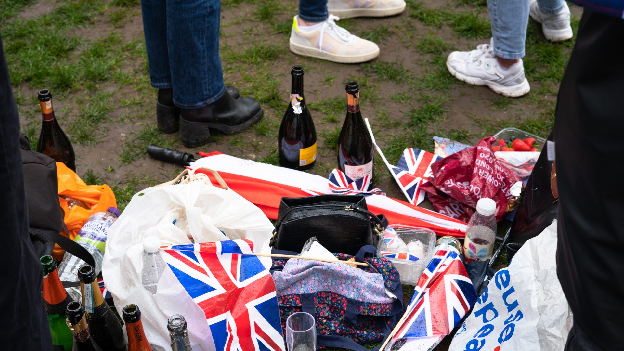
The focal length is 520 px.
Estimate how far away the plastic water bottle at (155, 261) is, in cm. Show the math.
Edge pixels: (155, 235), (153, 294)
True size: about 20.7 cm
Size in the image = sqrt((155 - 153)^2 + (294 - 235)^2) = 59 px
Distance = focal length * true size / size in the image = 520 * 20.7 / 59 = 182.4 cm
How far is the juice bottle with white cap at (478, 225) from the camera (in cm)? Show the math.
Edge pixels: (487, 197), (476, 260)
True size: about 27.1 cm
Size in the image = sqrt((487 - 476)^2 + (260 - 197)^2) = 64 px
Distance = focal length * true size / size in the image = 520 * 27.1 / 64 = 220.2 cm
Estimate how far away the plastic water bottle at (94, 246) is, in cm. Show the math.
Edge pixels: (118, 209), (65, 289)
True size: about 39.9 cm
Size in the image = sqrt((118 - 65)^2 + (289 - 209)^2) = 96 px
Distance = focal length * true size / size in the image = 520 * 39.9 / 96 = 216.1 cm
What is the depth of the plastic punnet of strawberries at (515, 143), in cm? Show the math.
Edge pixels: (492, 146), (538, 146)
True size: about 24.8 cm
Size in the image = 538 - 492 = 46 px
Distance = focal length * true size / size in the image = 520 * 24.8 / 46 = 280.3 cm
